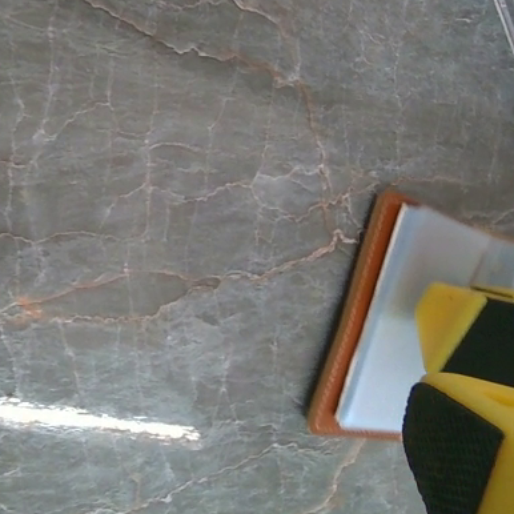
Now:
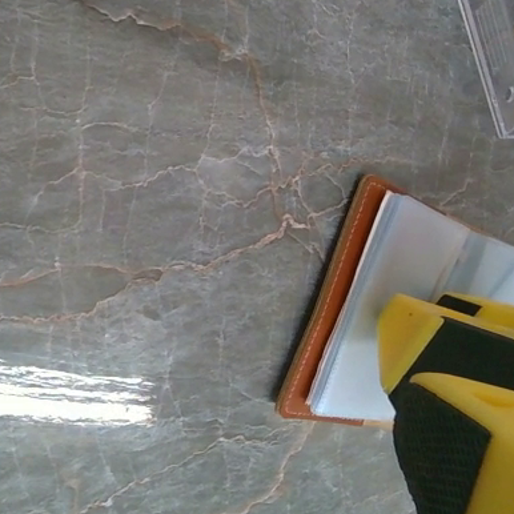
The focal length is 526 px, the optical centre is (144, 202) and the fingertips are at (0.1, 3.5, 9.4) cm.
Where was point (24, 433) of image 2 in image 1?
[93, 425]
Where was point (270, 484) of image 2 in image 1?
[324, 494]
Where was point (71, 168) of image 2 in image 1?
[140, 183]
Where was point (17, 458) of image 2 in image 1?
[87, 449]
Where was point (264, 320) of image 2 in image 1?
[316, 330]
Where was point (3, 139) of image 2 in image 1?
[82, 157]
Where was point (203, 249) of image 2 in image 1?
[257, 260]
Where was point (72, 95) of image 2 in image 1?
[142, 118]
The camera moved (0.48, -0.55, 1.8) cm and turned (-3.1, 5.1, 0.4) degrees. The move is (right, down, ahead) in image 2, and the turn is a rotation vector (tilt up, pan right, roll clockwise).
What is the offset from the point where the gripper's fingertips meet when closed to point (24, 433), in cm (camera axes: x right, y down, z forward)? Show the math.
Match in image 1: (93, 425)
Lens distortion: small
With the camera's turn undone = (93, 425) rotated by (3.1, -5.1, -0.4) degrees = (48, 395)
Shift in y = 395 − 433 = -38 px
Pixels from centre = 395 − 202 = 193 px
Depth = (focal length × move down − pixels from centre × move ahead) ÷ shift = (526 × (-0.55) − 193 × 1.8) ÷ (-38) = (-289.3 − 347.4) ÷ (-38) = -636.7 ÷ (-38) = 16.8 cm
Right of the camera = (x − centre x) × depth ÷ focal length = (24 − 144) × 16.8 ÷ 526 = -3.8 cm
Down from the camera = (y − centre y) × depth ÷ focal length = (433 − 202) × 16.8 ÷ 526 = 7.4 cm
From the fingertips = (right, down, depth) − fingertips = (-3.8, 7.4, 16.8) − (0.1, 3.5, 9.4) = (-3.9, 3.9, 7.4) cm
Between the fingers? no
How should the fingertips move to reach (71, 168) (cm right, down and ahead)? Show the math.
Match in image 1: (140, 183)
Lens distortion: small
With the camera's turn undone = (140, 183) rotated by (3.1, -5.1, -0.4) degrees = (93, 154)
Shift in x = 93 − 71 = 22 px
Pixels from centre = 93 − 144 = -51 px
Depth = (focal length × move right − pixels from centre × move ahead) ÷ shift = (526 × 0.48 − (-51) × 1.8) ÷ 22 = (252.48 − (-91.8)) ÷ 22 = 344.28 ÷ 22 = 15.6 cm
Right of the camera = (x − centre x) × depth ÷ focal length = (71 − 144) × 15.6 ÷ 526 = -2.2 cm
Down from the camera = (y − centre y) × depth ÷ focal length = (168 − 202) × 15.6 ÷ 526 = -1.0 cm
From the fingertips = (right, down, depth) − fingertips = (-2.2, -1.0, 15.6) − (0.1, 3.5, 9.4) = (-2.3, -4.5, 6.2) cm
Between the fingers? no
